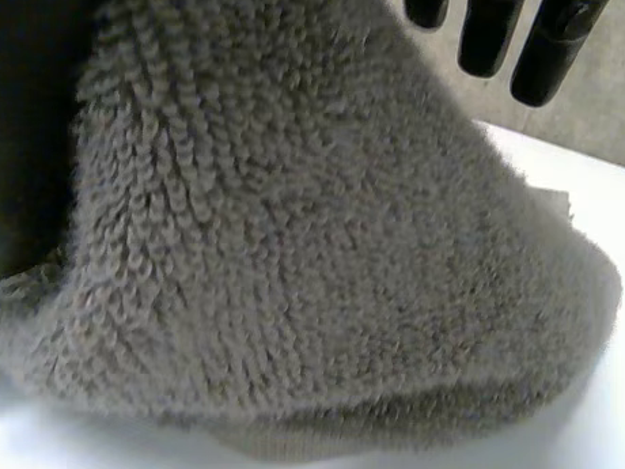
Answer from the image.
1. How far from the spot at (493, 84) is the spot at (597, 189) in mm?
about 181 millimetres
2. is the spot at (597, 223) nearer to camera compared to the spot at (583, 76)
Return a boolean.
true
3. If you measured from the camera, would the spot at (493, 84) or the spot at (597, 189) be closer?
the spot at (597, 189)
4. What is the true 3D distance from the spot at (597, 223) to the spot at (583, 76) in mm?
about 201 millimetres
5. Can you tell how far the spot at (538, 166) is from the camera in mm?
about 450 millimetres
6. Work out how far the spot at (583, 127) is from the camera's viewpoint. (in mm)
about 498 millimetres
